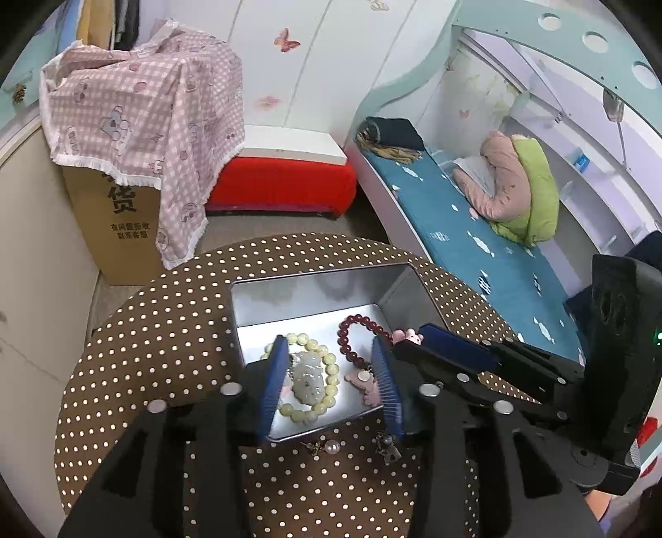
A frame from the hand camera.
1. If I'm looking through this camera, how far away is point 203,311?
I'd say 19.7 cm.
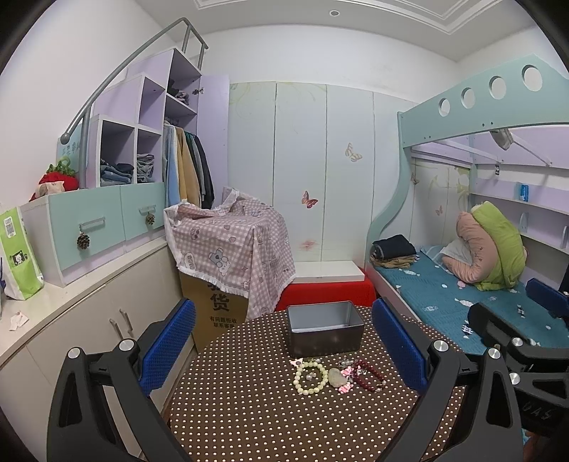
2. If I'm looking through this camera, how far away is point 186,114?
I'd say 137.7 cm.
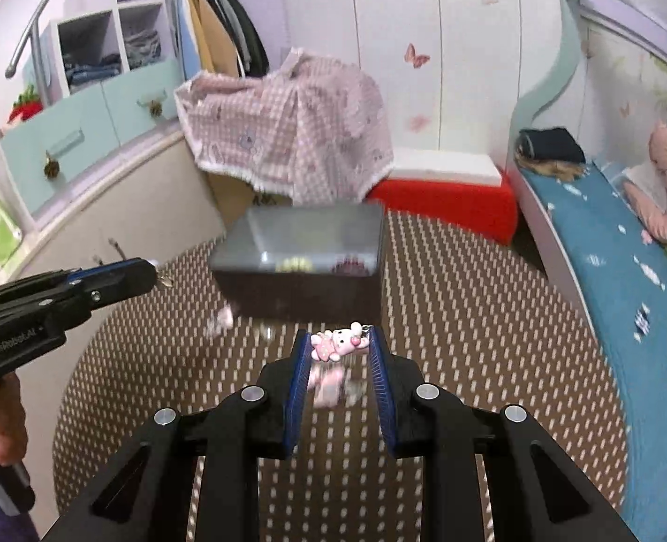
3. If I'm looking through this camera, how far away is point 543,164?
I'd say 97.7 cm.
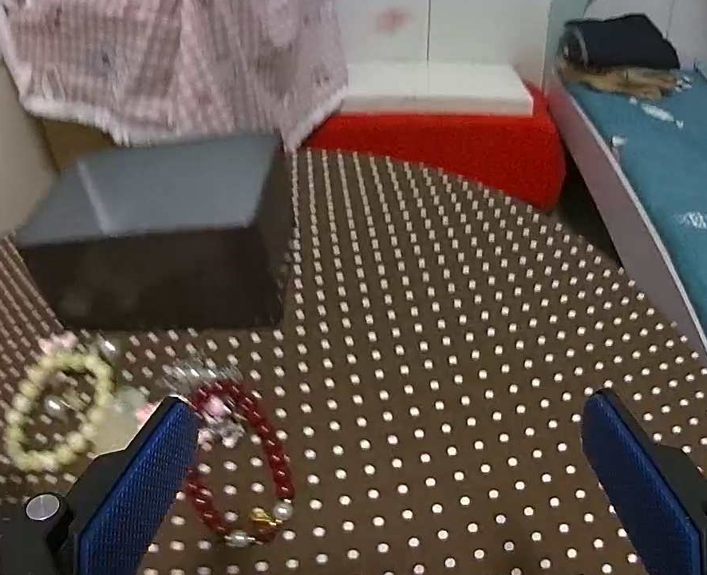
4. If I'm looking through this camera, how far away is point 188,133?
I'd say 76.0 cm.
